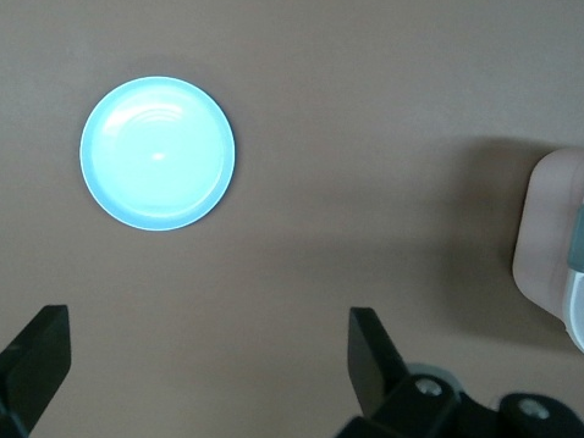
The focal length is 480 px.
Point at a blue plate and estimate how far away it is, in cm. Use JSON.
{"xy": [156, 144], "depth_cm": 58.1}
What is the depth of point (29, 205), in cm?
58.6
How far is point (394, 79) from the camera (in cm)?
59.1
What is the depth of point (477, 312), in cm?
60.0
